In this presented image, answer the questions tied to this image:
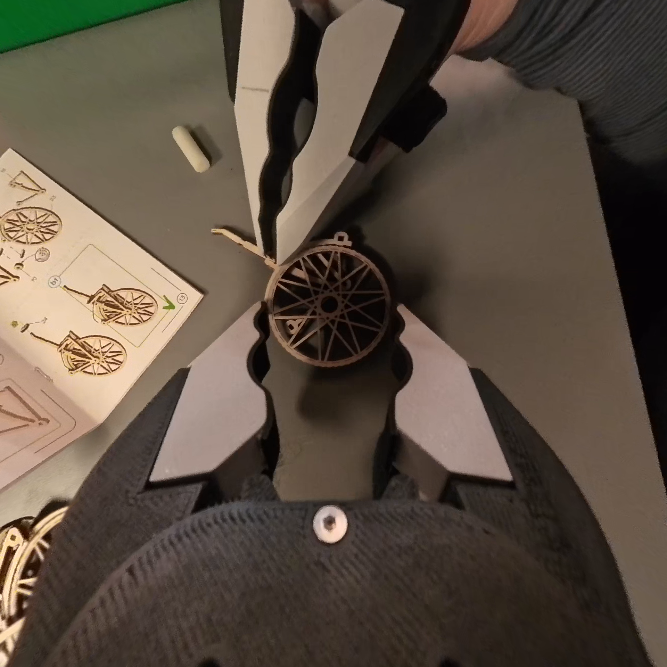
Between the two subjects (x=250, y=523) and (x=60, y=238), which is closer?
(x=250, y=523)

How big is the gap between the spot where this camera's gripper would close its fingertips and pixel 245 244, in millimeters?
62

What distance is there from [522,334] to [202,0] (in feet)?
0.979

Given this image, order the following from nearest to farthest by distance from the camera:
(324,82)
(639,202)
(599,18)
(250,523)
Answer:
1. (250,523)
2. (324,82)
3. (599,18)
4. (639,202)

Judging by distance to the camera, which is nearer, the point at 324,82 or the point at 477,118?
the point at 324,82

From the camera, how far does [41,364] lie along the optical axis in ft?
0.513

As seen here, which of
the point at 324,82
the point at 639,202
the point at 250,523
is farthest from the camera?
the point at 639,202

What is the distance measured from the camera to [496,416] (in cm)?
7.6

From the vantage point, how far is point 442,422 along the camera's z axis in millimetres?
74

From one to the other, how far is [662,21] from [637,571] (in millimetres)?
257

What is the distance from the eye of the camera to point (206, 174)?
17.1cm

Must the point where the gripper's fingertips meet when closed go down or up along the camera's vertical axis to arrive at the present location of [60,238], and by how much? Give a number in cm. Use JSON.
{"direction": "up", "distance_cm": 4.2}

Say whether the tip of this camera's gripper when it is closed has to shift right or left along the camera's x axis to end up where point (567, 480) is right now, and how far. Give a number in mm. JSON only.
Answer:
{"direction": "right", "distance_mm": 51}

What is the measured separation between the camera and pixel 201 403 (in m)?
0.079

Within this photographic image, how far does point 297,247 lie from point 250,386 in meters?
0.081

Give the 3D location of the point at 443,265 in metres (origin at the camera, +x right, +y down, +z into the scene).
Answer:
(0.062, -0.038, 0.158)

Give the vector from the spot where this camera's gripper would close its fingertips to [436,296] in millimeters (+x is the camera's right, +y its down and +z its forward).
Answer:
(57, -5, 3)

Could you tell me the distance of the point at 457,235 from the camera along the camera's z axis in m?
0.160

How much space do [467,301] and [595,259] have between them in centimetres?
7.5

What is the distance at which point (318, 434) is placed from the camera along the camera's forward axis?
14.7 centimetres

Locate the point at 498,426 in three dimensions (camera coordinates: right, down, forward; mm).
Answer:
(43, 24, 73)

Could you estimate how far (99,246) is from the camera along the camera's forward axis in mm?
166

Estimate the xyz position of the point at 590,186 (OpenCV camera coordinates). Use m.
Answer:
(0.148, -0.085, 0.161)

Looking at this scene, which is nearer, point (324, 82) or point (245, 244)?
point (324, 82)

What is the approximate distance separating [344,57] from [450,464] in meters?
0.130

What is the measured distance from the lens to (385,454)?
144 millimetres

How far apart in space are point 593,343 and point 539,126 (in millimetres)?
132
